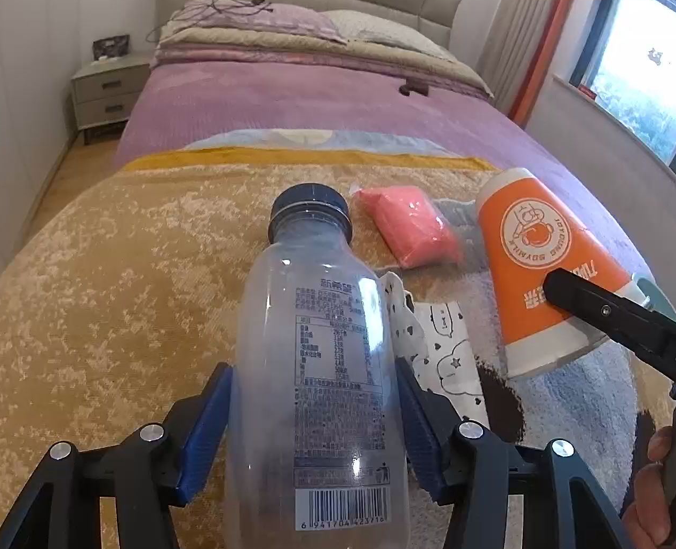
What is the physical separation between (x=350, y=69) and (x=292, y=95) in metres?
0.554

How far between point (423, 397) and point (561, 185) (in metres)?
1.259

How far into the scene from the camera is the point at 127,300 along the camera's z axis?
4.99 inches

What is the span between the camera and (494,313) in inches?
7.22

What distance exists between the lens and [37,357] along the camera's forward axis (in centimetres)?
9.5

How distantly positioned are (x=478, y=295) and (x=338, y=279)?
0.113 metres

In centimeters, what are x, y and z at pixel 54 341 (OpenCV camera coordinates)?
(-12.5, 2.9, 10.3)

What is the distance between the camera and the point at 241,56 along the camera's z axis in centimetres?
101.7

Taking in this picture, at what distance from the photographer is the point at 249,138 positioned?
0.796 feet

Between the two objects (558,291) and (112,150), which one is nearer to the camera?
(558,291)

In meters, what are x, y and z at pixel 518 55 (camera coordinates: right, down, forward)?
(1.297, -1.540, 1.666)

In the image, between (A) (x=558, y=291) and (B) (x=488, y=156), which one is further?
(B) (x=488, y=156)

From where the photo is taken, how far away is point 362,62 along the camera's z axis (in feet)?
4.024

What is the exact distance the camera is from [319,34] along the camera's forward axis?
1.126 meters

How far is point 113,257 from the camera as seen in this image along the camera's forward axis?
0.137 meters

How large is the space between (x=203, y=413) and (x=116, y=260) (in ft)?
0.341

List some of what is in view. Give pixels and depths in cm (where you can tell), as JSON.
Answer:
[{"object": "clear plastic bottle", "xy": [313, 387]}, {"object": "purple bed cover", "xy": [287, 98], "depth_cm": 82.5}, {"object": "window", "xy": [660, 72]}, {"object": "pink packet", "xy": [410, 235], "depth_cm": 17.5}, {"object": "white patterned wrapper", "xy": [442, 355], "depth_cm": 14.9}, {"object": "yellow patterned blanket", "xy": [100, 280], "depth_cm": 12.8}]

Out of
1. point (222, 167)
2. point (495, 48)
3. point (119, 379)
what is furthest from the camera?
point (495, 48)
